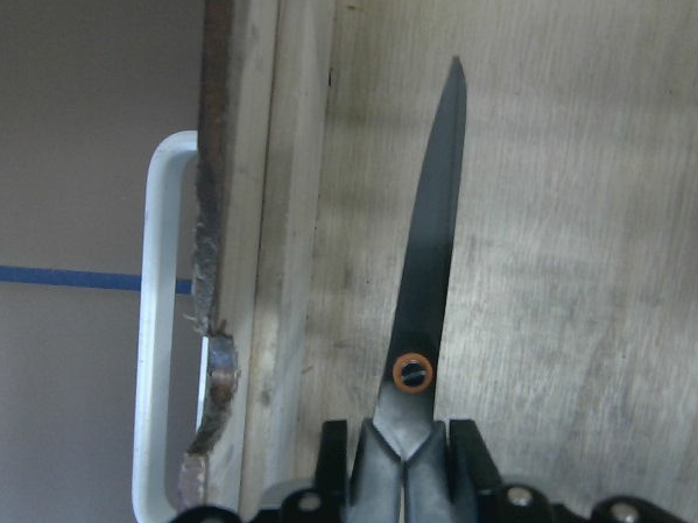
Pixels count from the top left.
the camera and point [542, 298] more than 14 inches apart? Answer in JSON.
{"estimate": false}
What depth does the camera see point [187, 19] at, in inches? Answer in JSON.
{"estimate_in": 12.4}
Is point [472, 73] farther from the camera than point [4, 113], or is it the other way around? Answer in JSON.
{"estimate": "point [4, 113]"}
What's the distance from my viewpoint to point [314, 158], in inches? Answer in JSON.
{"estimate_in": 8.4}
Point [41, 357] — depth, in inches? Answer in JSON.
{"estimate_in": 13.8}
